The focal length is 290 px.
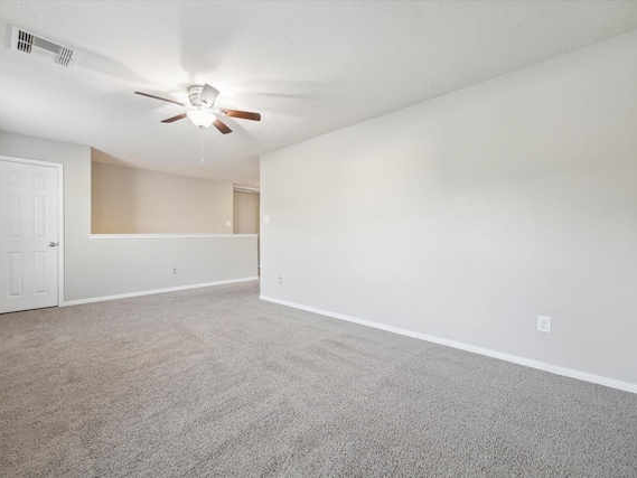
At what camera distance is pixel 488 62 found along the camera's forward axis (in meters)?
2.37

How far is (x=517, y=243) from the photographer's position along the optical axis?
252 centimetres

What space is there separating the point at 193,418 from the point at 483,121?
10.7ft

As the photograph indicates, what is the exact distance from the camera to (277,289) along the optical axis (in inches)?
187

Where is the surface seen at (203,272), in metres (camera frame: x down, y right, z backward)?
(0.72, -2.50, -6.13)

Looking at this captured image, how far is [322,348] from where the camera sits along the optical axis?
281 centimetres

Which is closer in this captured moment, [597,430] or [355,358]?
[597,430]

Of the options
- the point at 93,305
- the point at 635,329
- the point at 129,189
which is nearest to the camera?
the point at 635,329

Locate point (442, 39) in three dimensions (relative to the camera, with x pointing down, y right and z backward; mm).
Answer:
(-1438, 892, -2101)

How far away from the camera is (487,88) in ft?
8.71

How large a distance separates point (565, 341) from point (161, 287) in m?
5.92

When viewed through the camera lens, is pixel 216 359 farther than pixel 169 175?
No

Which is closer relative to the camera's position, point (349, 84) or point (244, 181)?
point (349, 84)

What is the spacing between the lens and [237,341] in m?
2.95

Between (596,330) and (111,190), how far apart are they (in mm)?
7402

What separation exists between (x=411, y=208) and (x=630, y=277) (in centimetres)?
171

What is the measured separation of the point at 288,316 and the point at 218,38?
10.3ft

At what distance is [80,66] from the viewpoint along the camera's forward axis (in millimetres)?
2325

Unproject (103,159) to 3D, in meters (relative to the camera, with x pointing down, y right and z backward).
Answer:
(-1.48, -4.02, -5.26)

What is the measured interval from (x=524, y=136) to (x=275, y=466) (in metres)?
2.97

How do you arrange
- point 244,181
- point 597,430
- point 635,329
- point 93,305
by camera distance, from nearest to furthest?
1. point 597,430
2. point 635,329
3. point 93,305
4. point 244,181

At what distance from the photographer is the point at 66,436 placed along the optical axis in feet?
5.01

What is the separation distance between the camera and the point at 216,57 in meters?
2.25
